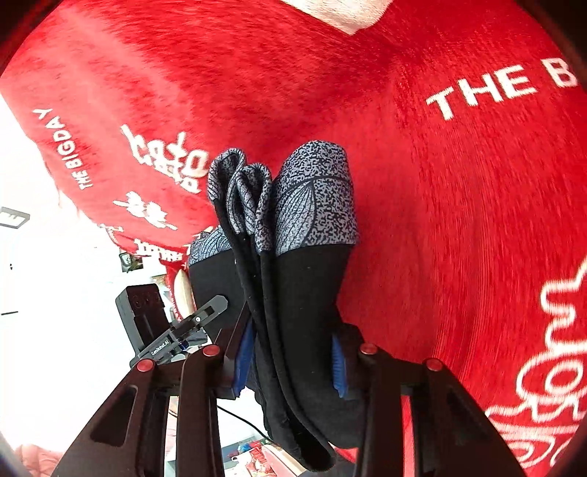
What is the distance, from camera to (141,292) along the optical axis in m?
0.244

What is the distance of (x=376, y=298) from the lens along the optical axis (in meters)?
0.187

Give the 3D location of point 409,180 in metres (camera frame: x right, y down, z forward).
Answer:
(0.095, -0.052, 0.155)

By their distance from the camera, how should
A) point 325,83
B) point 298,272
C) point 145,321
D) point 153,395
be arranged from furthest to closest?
1. point 145,321
2. point 325,83
3. point 298,272
4. point 153,395

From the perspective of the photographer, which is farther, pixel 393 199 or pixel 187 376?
pixel 393 199

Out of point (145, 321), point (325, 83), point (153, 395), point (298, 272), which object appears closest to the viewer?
point (153, 395)

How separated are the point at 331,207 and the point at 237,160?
2.22 inches

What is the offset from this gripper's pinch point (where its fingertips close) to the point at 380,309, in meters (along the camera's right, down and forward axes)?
(0.080, 0.019, 0.054)

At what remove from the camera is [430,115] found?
0.422 feet

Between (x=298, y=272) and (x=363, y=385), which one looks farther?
(x=298, y=272)

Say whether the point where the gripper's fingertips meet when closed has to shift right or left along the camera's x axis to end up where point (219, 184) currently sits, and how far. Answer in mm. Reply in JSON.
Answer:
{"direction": "left", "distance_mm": 38}

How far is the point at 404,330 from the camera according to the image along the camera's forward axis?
16.2cm

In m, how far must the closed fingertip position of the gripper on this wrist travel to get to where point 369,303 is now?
0.097

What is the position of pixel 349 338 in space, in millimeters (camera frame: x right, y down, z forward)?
(27, 41, 93)

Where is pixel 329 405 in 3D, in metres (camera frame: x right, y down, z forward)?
(0.021, 0.081, 0.095)

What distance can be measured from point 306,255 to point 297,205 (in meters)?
0.024

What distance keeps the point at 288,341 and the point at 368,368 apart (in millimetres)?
42

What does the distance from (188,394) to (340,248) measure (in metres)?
0.083

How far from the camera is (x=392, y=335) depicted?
17.2 cm

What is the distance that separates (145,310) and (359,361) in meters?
0.260

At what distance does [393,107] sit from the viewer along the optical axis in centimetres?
15.4

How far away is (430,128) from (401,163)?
0.040 metres

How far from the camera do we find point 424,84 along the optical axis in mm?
123

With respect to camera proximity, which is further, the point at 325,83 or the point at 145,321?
the point at 145,321

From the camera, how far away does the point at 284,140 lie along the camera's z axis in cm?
24.5

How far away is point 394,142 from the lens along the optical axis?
16.2 cm

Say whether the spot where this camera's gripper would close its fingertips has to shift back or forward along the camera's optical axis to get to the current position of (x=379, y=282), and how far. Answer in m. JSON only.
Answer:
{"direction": "forward", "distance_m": 0.056}
